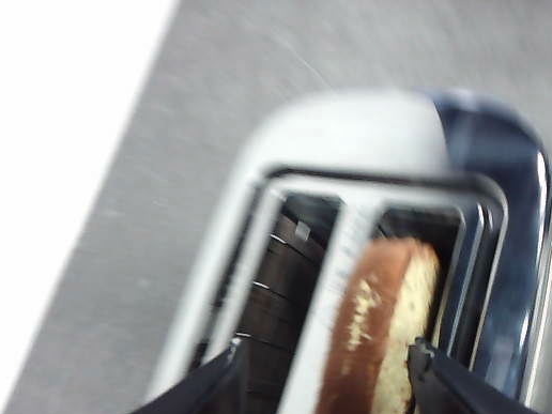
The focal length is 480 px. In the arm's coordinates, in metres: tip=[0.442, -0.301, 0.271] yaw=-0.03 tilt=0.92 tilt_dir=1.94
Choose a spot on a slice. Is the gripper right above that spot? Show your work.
Slice: at (370, 364)
Going straight down, the gripper lands at: (364, 373)
Offset right in the image ≈ 0.002 m
Offset up in the image ≈ 0.003 m
Image right, in the arm's axes = (cos(yaw), sin(yaw)) = (cos(-0.03), sin(-0.03)) = (1.000, -0.030)
Image up, in the arm's axes = (-sin(yaw), cos(yaw)) = (0.030, 1.000)
Move = offset right · image right + offset up · image up = 0.002 · (1.000, -0.030) + 0.003 · (0.030, 1.000) = (0.002, 0.003) m
New position = tip + move = (0.442, -0.301) + (0.002, 0.003) = (0.444, -0.298) m
Distance to move = √(0.002² + 0.003²) = 0.004 m
Lined up (within 0.02 m)? 0.004 < 0.02, so yes
